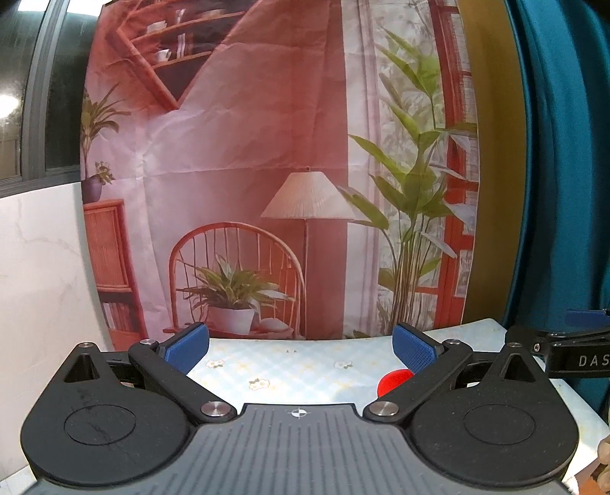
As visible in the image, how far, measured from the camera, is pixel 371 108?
59.5 centimetres

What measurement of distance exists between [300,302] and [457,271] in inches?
17.19

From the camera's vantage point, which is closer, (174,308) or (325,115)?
(325,115)

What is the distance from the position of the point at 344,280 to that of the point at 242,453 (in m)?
0.69

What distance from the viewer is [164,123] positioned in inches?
24.97

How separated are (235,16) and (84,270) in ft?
3.11

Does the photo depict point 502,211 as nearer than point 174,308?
Yes

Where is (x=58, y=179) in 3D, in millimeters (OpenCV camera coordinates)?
(-842, -267, 745)

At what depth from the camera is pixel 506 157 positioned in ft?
1.89

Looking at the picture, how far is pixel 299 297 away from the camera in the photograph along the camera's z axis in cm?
75.1

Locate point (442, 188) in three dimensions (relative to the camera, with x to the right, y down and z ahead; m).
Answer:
(0.366, -0.160, 0.630)

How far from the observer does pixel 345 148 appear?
62.5 centimetres

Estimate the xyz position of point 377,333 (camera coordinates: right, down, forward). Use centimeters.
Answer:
(23.5, 22.5, 76.7)

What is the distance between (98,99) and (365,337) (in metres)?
1.02

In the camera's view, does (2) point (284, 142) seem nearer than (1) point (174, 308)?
Yes

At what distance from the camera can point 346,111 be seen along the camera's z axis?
0.60 metres

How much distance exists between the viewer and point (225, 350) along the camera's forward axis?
676 mm

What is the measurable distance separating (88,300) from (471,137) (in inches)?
51.90

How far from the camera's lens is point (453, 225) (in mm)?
654

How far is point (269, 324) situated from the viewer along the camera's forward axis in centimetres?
77.7

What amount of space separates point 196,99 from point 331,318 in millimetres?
674
